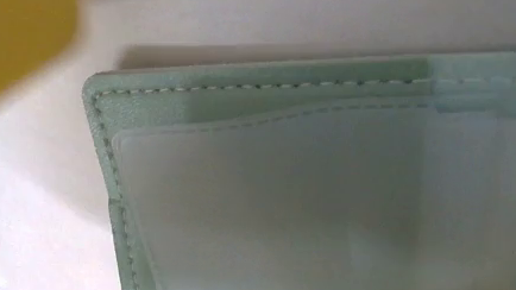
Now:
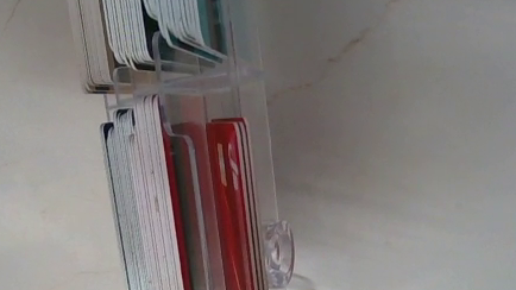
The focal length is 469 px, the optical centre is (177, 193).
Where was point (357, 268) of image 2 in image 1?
out of view
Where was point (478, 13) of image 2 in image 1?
out of view
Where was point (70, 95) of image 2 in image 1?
out of view
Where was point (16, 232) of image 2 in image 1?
out of view
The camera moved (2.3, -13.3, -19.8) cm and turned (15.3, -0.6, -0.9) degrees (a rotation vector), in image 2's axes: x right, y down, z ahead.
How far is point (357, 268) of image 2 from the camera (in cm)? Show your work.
In image 1: out of view, so can't triangulate
Depth by eye ≈ 19.7 cm
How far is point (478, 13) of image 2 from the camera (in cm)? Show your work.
In image 1: out of view, so can't triangulate
Depth by eye ≈ 15.7 cm
